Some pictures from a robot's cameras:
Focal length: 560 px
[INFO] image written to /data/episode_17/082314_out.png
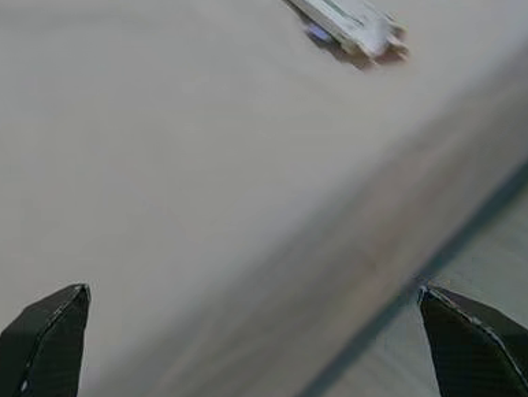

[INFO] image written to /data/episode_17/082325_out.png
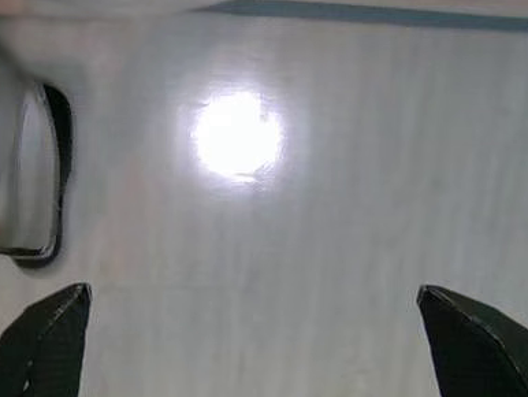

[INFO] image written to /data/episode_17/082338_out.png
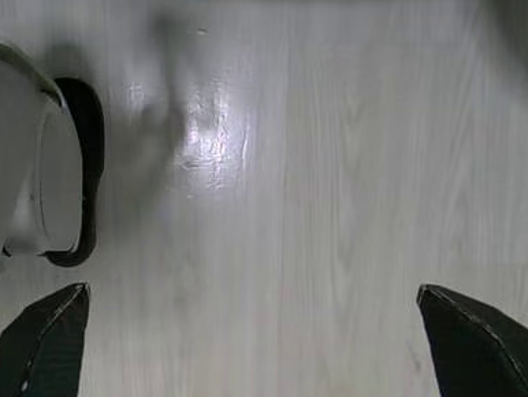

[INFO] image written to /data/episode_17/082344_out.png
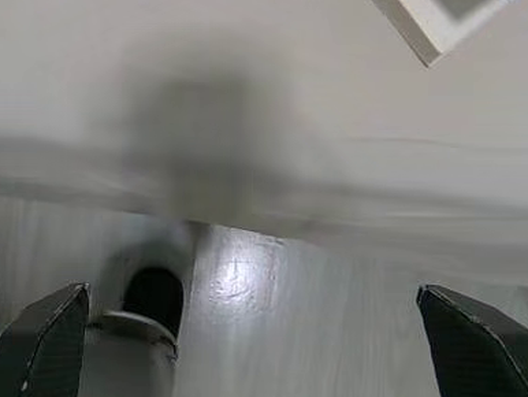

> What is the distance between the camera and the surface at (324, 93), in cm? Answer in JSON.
{"result_cm": 25.3}
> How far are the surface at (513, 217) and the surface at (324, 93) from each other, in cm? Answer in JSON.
{"result_cm": 10.9}
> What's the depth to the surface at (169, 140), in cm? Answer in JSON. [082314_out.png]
{"result_cm": 33.4}
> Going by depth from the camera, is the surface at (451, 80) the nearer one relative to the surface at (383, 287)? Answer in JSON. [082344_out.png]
{"result": true}
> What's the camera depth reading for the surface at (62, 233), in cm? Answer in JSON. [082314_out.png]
{"result_cm": 27.7}
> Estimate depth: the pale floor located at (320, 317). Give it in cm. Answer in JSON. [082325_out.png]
{"result_cm": 66.6}
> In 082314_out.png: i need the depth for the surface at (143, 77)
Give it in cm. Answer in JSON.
{"result_cm": 37.0}
